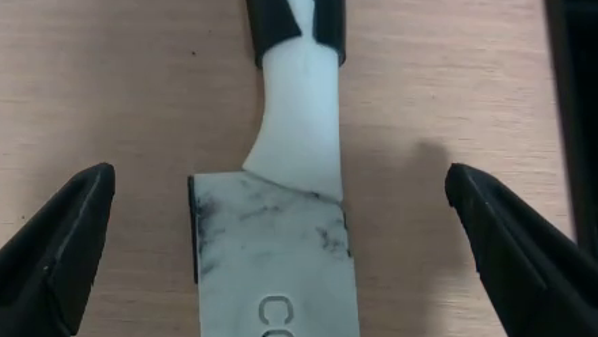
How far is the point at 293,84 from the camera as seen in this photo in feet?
0.439

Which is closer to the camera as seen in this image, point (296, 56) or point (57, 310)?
point (57, 310)

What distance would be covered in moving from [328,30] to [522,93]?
72mm

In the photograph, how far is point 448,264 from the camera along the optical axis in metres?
0.147

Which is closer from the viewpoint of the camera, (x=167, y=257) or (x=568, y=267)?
(x=568, y=267)

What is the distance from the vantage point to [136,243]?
5.45 inches

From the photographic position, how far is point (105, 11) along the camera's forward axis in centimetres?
14.9

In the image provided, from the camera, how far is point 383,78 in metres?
0.157

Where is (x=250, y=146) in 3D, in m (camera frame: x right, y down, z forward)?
(-0.017, -0.007, 0.147)

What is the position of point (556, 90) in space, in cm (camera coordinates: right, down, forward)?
(8.7, -2.6, 16.2)

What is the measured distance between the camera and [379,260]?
145 millimetres

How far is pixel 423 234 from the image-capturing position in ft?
0.486

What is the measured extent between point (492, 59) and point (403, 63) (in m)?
0.031

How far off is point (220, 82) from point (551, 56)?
4.53 inches

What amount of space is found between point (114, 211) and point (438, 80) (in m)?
0.118

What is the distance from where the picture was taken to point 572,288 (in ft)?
0.274

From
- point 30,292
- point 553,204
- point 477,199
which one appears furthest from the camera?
point 553,204

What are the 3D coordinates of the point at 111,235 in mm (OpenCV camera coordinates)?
(-61, 22, 138)

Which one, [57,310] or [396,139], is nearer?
[57,310]

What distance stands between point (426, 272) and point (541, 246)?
54mm

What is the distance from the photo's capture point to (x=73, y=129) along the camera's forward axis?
14.2cm

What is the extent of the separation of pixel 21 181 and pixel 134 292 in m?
0.053

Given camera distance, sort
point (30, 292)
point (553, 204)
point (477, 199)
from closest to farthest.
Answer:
point (30, 292), point (477, 199), point (553, 204)
